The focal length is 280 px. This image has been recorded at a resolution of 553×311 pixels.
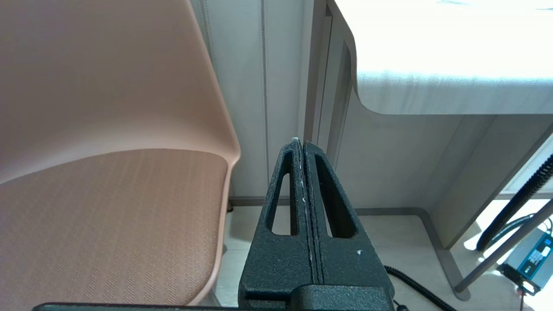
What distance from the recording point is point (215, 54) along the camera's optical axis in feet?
2.091

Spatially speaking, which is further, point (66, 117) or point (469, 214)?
point (469, 214)

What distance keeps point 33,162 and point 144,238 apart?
1.033 feet

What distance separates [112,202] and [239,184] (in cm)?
54.2

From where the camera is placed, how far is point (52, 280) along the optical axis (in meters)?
0.421

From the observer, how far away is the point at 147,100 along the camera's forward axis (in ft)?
1.805

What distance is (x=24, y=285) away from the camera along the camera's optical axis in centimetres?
41.7

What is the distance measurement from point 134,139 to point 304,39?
432 mm

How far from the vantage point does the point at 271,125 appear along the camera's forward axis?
2.649 ft

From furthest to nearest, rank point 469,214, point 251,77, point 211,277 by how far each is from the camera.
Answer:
1. point 469,214
2. point 251,77
3. point 211,277

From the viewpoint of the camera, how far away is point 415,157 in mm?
832

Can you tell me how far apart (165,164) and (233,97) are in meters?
0.262

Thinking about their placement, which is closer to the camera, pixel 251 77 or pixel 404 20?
pixel 404 20

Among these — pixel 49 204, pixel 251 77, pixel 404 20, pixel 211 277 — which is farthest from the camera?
pixel 251 77

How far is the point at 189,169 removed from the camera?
558 millimetres

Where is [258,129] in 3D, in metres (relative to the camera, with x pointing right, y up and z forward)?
(-0.052, 0.090, 0.815)

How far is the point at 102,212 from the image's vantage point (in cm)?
49.8

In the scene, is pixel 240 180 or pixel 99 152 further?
pixel 240 180

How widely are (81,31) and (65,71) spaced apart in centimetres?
8.4

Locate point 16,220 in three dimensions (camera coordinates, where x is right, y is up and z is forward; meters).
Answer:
(-0.465, -0.108, 0.494)

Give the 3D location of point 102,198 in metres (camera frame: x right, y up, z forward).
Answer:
(-0.326, -0.072, 0.518)

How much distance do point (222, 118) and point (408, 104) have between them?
0.381 meters

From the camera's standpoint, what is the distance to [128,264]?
0.432 m
